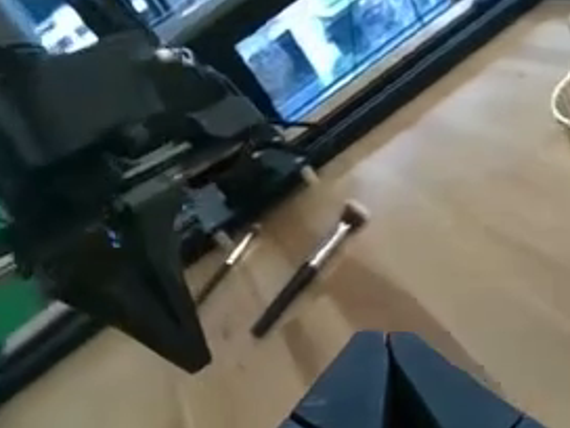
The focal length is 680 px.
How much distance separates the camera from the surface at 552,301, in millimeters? 348 millimeters or so.
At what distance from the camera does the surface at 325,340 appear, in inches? 17.5 inches from the camera.
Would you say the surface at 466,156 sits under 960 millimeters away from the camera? Yes
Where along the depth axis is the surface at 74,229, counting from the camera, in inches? The camera is 11.0 inches from the surface at 74,229.
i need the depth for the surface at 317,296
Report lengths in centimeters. Maybe 49.5 centimeters.
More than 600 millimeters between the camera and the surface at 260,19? Yes
